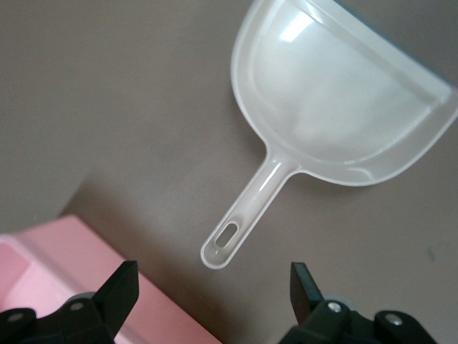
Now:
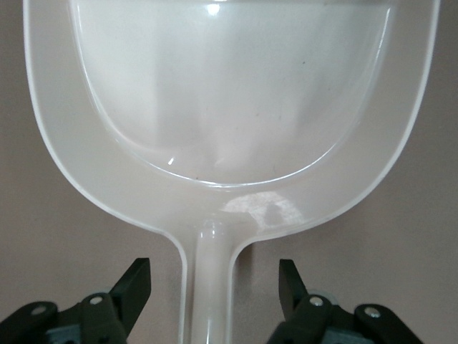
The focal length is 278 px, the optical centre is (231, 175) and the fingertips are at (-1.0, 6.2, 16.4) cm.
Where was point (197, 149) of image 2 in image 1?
[288, 115]
